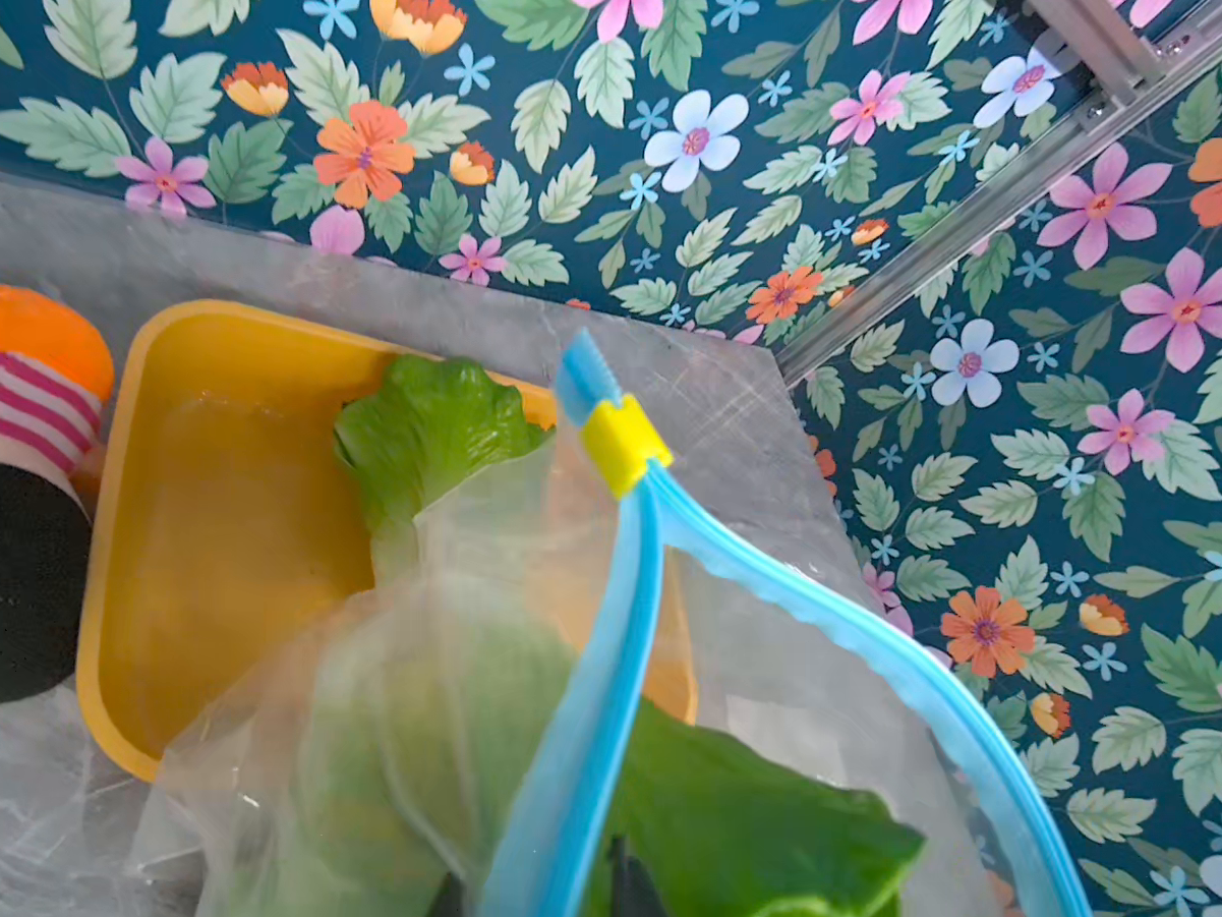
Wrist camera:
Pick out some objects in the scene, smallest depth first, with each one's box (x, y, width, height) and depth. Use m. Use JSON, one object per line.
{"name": "green leafy vegetable", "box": [335, 355, 210, 220], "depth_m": 0.405}
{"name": "yellow plastic tray", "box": [76, 300, 620, 481], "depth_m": 0.407}

